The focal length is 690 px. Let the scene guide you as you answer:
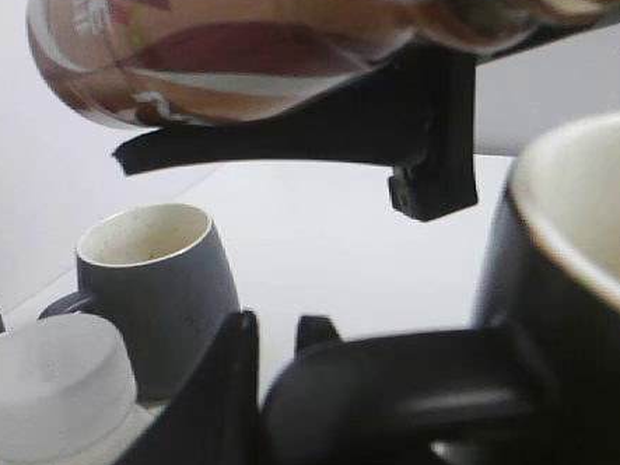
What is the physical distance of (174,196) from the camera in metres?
0.636

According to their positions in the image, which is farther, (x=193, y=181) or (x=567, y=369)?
(x=193, y=181)

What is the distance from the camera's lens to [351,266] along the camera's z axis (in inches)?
19.05

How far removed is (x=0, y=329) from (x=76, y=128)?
0.175 meters

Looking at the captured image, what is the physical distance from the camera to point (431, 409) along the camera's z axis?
7.1 cm

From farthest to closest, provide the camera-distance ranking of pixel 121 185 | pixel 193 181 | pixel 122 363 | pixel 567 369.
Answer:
pixel 193 181
pixel 121 185
pixel 122 363
pixel 567 369

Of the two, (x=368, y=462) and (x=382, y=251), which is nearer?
(x=368, y=462)

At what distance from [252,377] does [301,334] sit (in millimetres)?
16

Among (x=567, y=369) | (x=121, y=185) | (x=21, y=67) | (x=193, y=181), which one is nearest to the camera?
(x=567, y=369)

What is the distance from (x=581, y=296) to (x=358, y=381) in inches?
0.91

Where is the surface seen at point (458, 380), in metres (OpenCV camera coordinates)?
(0.015, 0.015, 0.073)

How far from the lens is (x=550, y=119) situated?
25.40 inches

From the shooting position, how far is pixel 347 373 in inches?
2.95

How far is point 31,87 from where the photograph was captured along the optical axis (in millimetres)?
472

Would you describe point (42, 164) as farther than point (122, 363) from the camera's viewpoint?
Yes

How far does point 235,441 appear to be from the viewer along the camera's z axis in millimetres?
80

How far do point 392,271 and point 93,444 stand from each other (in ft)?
1.051

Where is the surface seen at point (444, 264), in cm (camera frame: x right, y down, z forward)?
(9.0, 2.1, 47.5)

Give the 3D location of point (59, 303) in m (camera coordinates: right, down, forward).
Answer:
(-0.128, 0.036, 0.347)

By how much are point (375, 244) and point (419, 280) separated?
0.060 metres

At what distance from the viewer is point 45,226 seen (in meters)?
0.499

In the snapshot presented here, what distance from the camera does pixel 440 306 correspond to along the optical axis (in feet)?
1.417
